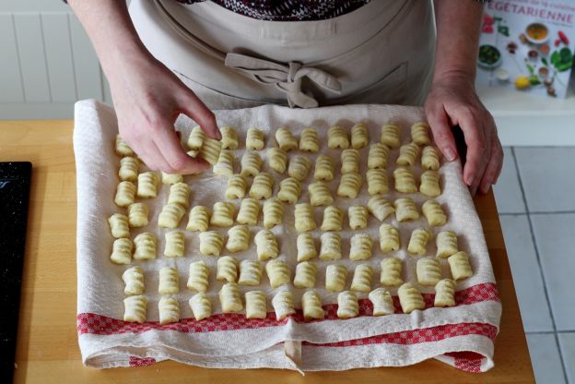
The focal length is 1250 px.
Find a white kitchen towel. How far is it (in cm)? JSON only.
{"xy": [269, 333], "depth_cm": 156.1}
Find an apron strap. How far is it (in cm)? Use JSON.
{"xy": [284, 78], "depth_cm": 181.0}
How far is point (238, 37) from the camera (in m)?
1.785
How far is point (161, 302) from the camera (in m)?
1.582
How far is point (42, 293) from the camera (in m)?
1.629
